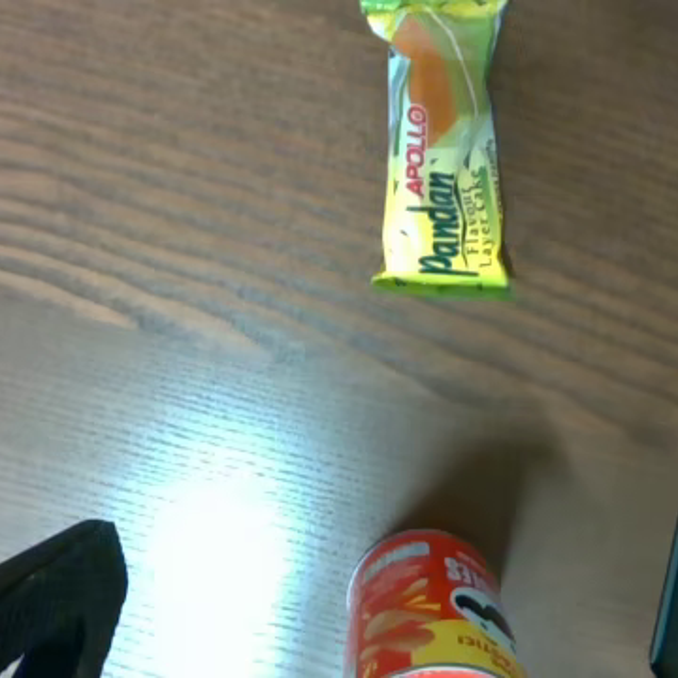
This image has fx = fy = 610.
Along the line the hand is pointing, how far ahead of the fingertips does the yellow-and-red packet lie? Measure in centimetres. -> 16.4
I'd like the distance from the camera to the can. Measure in centimetres. -> 19.9
From the wrist camera, does the can show up left or right of the gripper? -> right
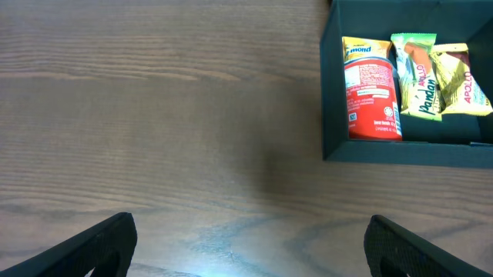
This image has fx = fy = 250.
Along the line the hand is pointing, how far ahead of the fingertips does the box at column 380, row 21 lie? Measure in centimetres. -> 28.5
I'd like the distance from the camera to the yellow snack packet at column 464, row 97. Measure in centimetres. -> 28.9
From the wrist camera, does the yellow snack packet at column 464, row 97 show up left or right of the gripper? -> right
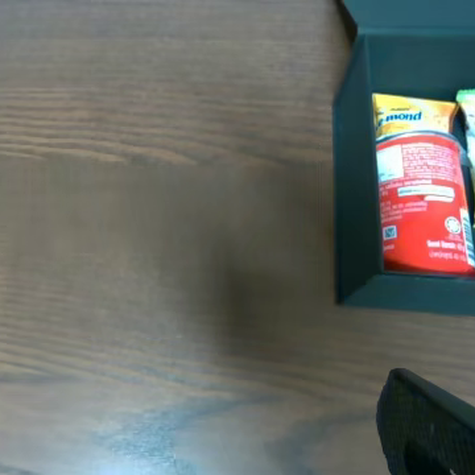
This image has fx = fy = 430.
Along the line the hand is pointing, how far ahead of the fingertips does the box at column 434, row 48 lie? Measure in centimetres. -> 26.5
From the wrist camera, does the box show up left or right of the gripper? -> right
